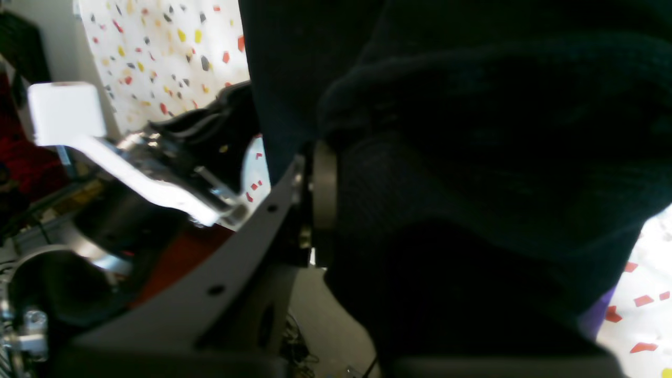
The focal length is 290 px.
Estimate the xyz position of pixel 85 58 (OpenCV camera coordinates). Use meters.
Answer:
(-0.347, -0.182, 0.392)

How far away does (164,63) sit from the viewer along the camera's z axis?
302mm

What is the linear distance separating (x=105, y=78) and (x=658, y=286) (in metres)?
0.57

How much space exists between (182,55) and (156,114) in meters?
0.10

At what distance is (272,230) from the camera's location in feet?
0.24

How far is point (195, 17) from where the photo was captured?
0.25 meters

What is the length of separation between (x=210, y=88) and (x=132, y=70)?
0.471 ft

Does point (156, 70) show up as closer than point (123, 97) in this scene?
Yes

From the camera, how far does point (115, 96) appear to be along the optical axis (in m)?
0.39

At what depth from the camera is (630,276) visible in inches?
6.11

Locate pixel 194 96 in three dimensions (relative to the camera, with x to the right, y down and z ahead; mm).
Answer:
(-147, -96, 295)

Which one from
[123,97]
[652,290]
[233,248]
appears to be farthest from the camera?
[123,97]

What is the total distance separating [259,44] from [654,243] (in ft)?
0.81

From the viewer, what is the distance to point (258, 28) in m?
0.19

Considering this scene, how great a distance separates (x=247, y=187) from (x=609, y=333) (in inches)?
12.27

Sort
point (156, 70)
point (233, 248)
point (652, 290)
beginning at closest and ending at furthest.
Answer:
point (233, 248) → point (652, 290) → point (156, 70)

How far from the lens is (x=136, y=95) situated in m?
0.35

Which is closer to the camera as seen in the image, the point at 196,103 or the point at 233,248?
the point at 233,248

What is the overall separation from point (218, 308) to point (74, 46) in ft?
1.79

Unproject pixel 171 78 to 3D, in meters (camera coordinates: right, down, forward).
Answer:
(-0.175, -0.118, 0.304)

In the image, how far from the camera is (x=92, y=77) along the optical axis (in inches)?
15.87

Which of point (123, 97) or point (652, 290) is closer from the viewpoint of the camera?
point (652, 290)

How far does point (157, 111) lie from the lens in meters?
0.34
